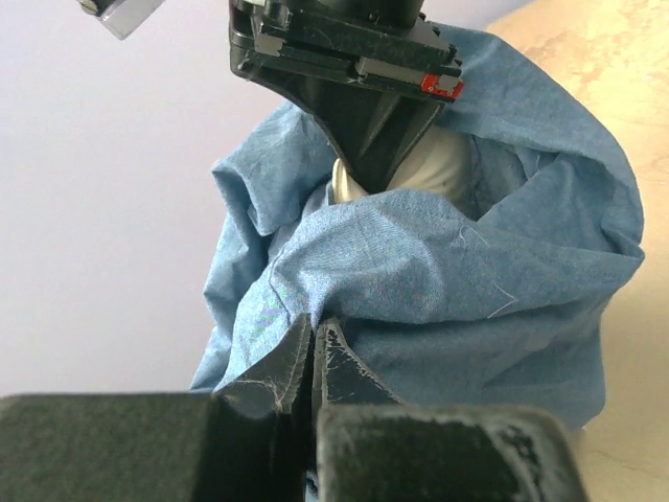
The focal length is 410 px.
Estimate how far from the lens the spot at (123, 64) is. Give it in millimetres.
The camera is 605 mm from the spot at (123, 64).
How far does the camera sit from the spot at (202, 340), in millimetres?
Roughly 679 mm.
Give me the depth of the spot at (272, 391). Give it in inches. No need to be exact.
It's about 3 in away.
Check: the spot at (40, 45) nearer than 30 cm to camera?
No.
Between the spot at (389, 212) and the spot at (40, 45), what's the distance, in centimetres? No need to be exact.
64 cm or so.
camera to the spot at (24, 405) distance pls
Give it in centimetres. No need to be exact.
I'd say 3 cm.
